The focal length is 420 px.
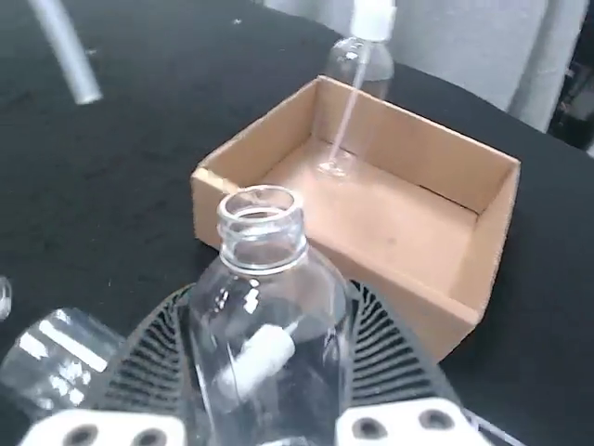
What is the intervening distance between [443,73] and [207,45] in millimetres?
320

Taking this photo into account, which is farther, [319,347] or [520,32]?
[520,32]

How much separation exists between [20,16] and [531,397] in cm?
50.7

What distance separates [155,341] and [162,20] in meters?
0.41

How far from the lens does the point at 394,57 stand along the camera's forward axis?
0.58 m

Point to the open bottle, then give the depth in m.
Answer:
(262, 280), 0.103 m

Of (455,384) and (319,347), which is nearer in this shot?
(319,347)

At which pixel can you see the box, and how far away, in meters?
(418, 153), 0.312 meters

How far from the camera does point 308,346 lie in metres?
0.10

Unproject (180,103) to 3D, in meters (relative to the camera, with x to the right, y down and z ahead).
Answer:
(-0.091, -0.093, 0.341)

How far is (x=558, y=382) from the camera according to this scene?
23.3 centimetres

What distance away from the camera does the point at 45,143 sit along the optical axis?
0.940 feet

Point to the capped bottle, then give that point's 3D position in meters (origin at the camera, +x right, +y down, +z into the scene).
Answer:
[361, 65], at (0.042, -0.093, 0.256)

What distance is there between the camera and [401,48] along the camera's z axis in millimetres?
569

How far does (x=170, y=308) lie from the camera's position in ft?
0.36

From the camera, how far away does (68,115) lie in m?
0.31

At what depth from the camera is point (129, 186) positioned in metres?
0.28

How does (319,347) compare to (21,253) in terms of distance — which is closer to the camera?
(319,347)

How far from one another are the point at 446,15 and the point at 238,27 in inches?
10.33

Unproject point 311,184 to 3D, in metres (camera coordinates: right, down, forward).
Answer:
(0.014, -0.024, 0.306)
